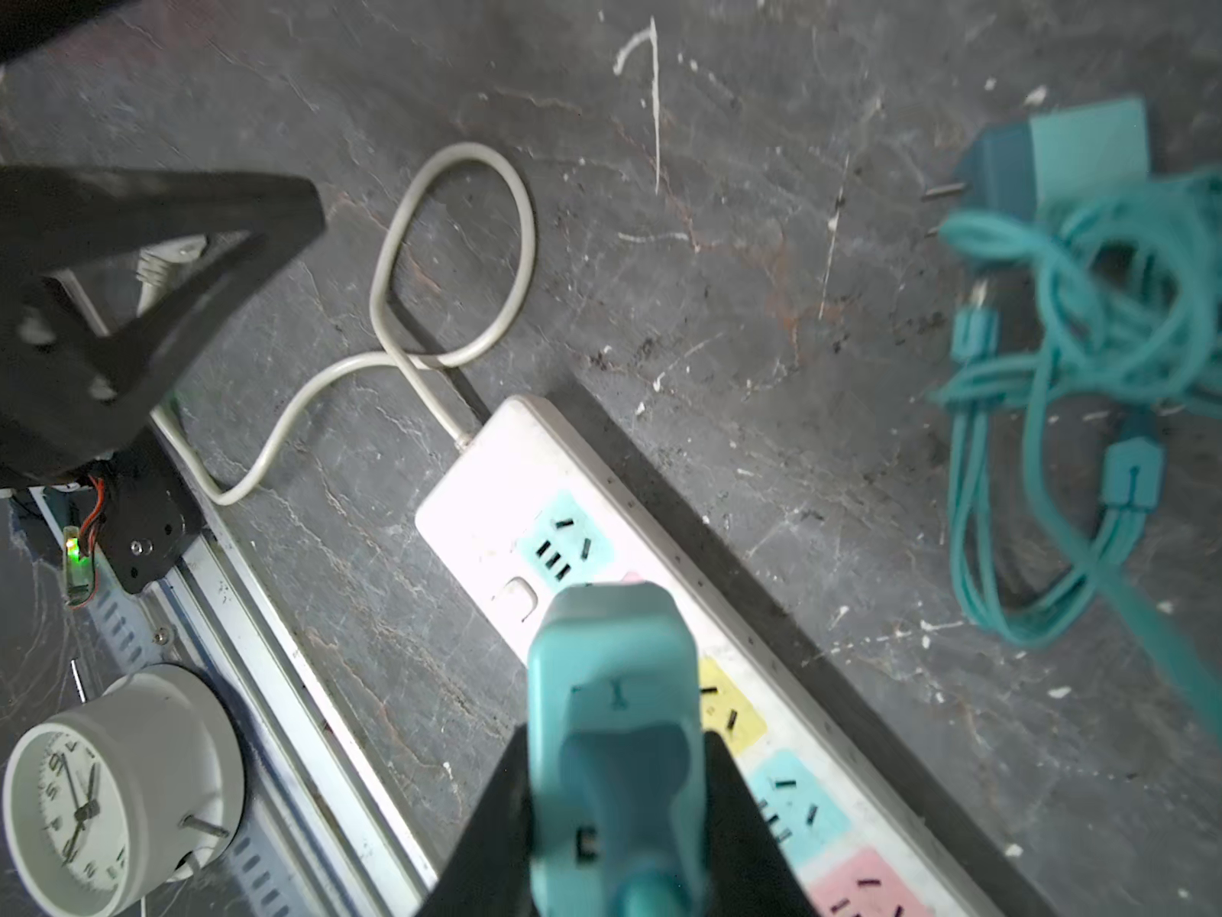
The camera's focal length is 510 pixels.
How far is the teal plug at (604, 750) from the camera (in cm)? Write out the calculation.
Real span ~ 2.4 cm
Edge pixels: (528, 751), (704, 749)
Span in pixels = sqrt((704 - 528)**2 + (751 - 749)**2) = 176 px
Depth = focal length * real span / span in pixels = 510 * 2.4 / 176 = 7.0 cm
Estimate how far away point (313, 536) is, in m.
0.287
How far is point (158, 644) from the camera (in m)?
0.318
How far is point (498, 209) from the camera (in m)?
0.249
